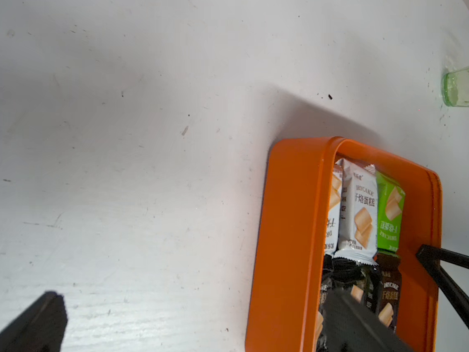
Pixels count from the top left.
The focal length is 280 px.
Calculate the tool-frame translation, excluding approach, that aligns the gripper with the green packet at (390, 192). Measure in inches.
Right: 7.4 inches, down: 3.0 inches

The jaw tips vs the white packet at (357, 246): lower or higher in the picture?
Lower

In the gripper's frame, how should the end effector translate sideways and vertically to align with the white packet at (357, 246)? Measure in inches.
Right: 5.3 inches, down: 3.5 inches

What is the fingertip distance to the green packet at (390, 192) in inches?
10.2 inches

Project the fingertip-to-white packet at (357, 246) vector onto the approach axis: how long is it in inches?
4.3 inches

